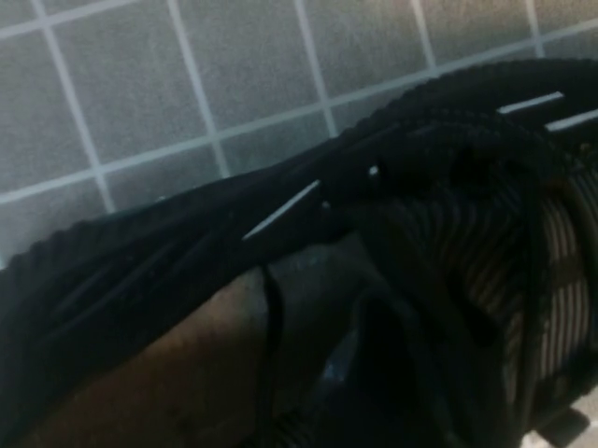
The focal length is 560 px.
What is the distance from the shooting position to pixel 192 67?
0.598ft

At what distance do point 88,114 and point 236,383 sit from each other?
98 mm

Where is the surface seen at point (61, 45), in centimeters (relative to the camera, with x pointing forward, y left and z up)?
(17.8, 7.2, 5.8)

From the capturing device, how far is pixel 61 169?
0.181 metres

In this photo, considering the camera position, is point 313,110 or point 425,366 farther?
point 313,110

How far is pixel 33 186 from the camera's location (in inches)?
7.11

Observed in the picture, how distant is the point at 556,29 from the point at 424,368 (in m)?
0.155

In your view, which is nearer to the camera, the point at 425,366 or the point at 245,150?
the point at 425,366

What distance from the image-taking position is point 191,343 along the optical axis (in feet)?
0.579

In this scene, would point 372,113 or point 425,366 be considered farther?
point 372,113

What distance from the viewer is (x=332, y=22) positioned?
0.608 ft

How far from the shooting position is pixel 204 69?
0.599 ft

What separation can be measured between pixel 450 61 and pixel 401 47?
0.058ft

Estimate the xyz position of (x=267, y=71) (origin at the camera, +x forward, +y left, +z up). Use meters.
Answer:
(0.185, 0.008, 0.052)

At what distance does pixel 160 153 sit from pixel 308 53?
0.193 feet

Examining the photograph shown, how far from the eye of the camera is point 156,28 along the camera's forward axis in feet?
0.590

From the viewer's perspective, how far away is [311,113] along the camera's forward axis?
7.39 inches

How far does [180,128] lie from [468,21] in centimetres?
10.3

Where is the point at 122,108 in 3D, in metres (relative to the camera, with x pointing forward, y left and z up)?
(0.181, 0.054, 0.039)

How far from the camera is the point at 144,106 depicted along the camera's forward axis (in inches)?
7.16
